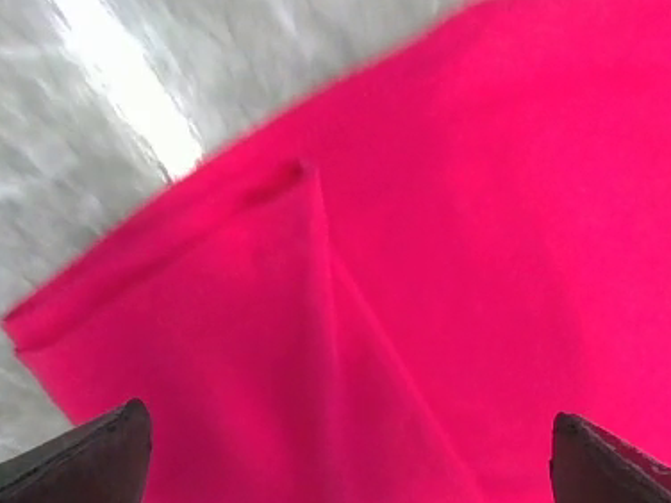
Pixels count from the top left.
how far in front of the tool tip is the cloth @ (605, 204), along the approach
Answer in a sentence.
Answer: For the fingertips to be even with the cloth, the arm must advance 13.4 cm.
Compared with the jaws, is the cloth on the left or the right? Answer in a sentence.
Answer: Relative to my fingers, the cloth is on my right.
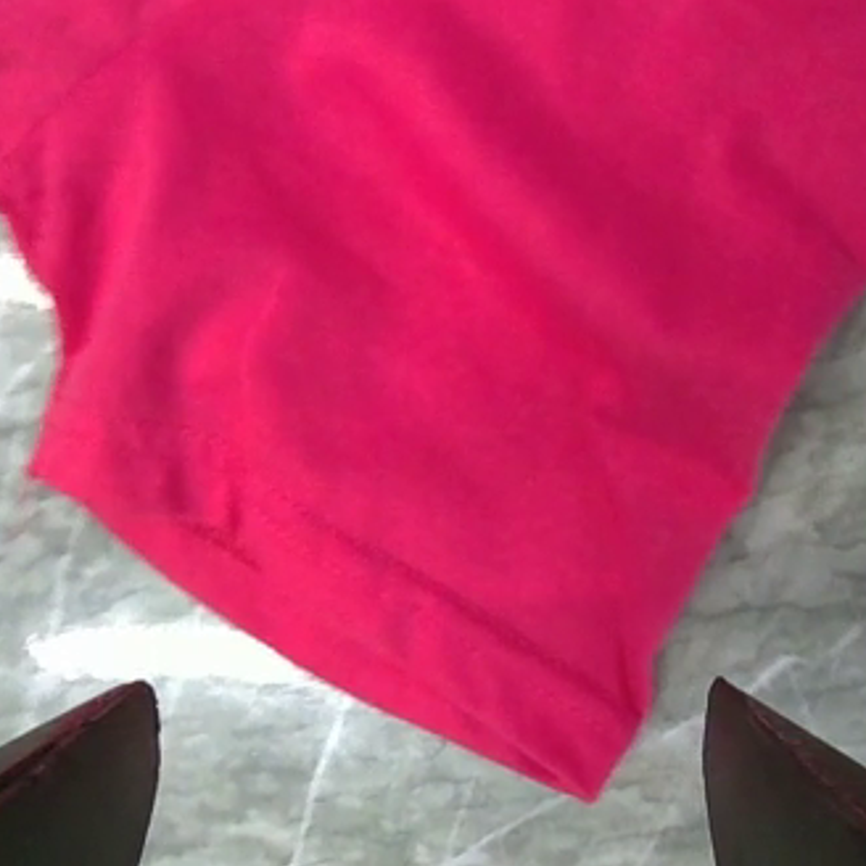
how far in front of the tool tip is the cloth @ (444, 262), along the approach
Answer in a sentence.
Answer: For the fingertips to be even with the cloth, the arm must advance 10.1 cm.
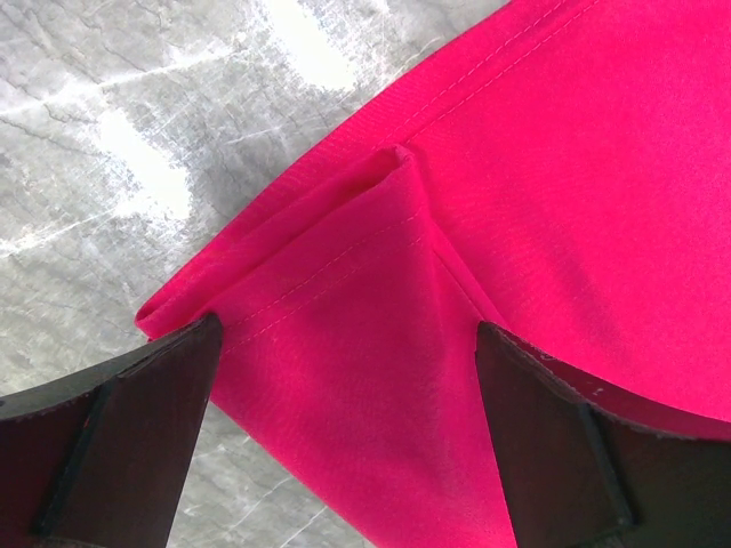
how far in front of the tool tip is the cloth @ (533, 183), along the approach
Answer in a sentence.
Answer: For the fingertips to be even with the cloth, the arm must advance 3.9 cm.
